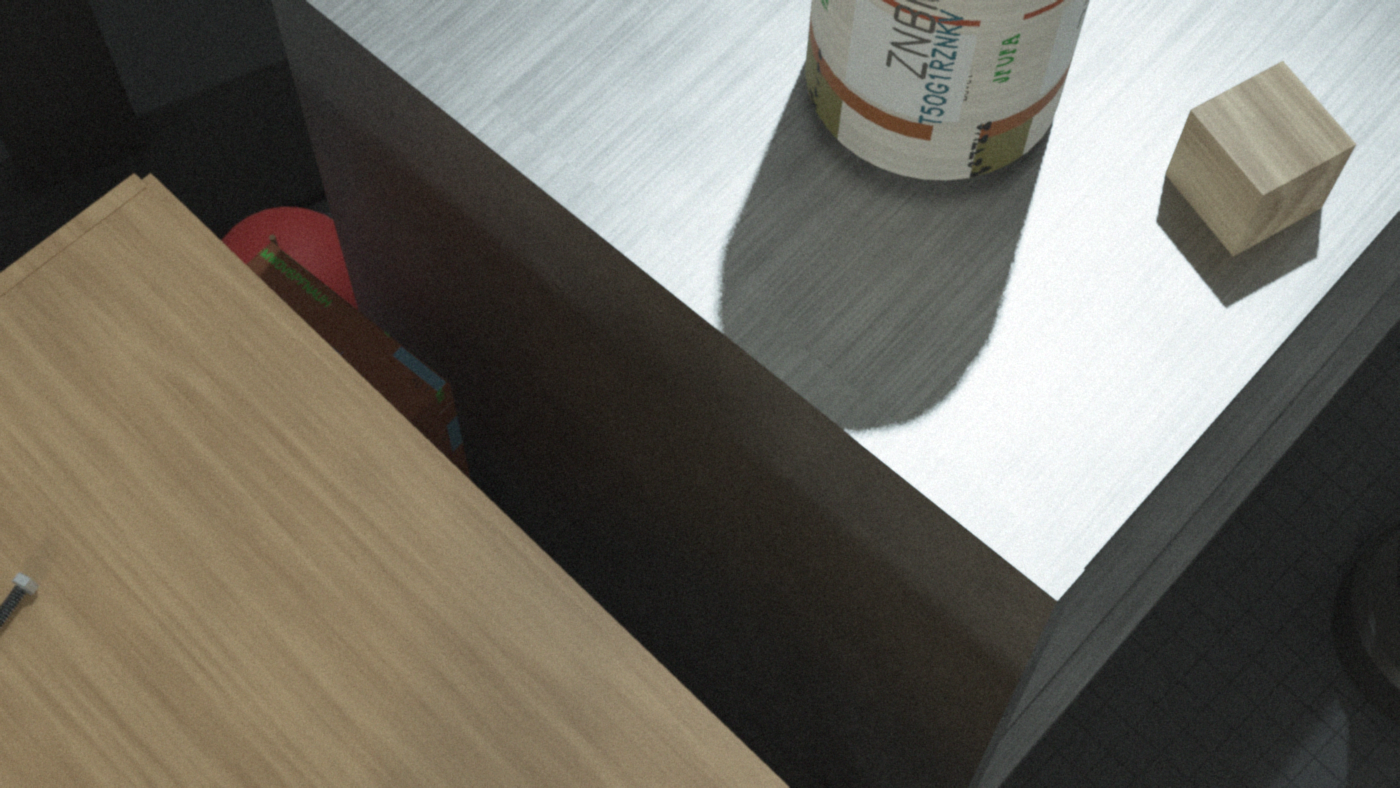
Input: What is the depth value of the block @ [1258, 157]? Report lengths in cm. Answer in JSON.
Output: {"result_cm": 54.0}
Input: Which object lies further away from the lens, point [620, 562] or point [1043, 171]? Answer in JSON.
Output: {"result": "point [620, 562]"}
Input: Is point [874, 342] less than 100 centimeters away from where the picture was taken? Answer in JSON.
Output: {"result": true}
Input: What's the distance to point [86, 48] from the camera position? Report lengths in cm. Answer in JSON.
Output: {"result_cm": 83.8}
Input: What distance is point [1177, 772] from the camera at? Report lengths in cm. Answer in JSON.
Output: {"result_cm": 79.9}
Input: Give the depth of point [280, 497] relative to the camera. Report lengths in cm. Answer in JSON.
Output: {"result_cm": 54.8}
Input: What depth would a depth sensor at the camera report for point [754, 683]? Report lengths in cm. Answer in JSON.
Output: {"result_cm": 76.2}
